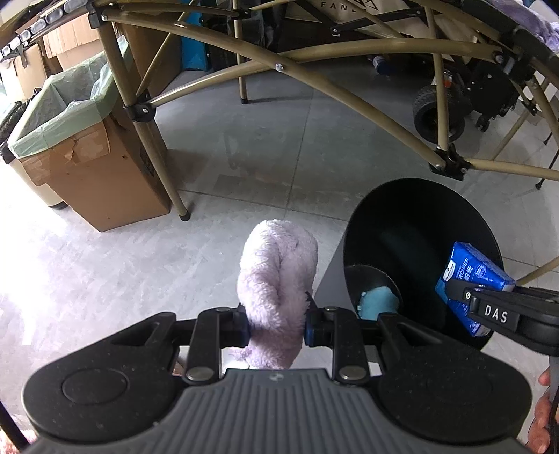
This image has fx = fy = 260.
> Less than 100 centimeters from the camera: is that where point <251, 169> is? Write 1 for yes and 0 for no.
1
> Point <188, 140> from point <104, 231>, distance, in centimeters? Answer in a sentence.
Point <188, 140> and point <104, 231> are 34.0 centimeters apart.
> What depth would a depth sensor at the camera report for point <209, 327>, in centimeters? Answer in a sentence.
The depth at point <209, 327> is 8.4 centimeters.
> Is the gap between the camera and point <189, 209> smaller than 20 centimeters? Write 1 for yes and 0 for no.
0
